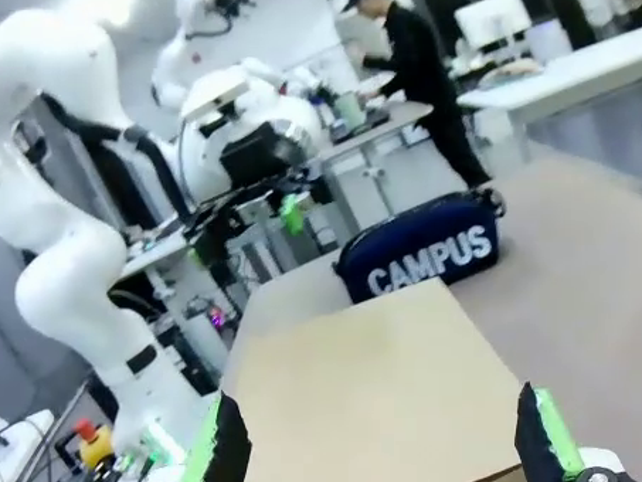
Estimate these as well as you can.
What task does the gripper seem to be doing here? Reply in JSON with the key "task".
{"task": "handling a flat tan board or box at the table"}
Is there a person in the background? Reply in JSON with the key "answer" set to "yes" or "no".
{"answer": "yes"}
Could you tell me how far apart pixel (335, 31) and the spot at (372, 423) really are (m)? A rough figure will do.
5.8 m
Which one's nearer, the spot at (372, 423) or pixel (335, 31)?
the spot at (372, 423)
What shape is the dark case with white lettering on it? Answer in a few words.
A long, rounded rectangle
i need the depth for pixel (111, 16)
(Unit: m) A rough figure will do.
3.8 m
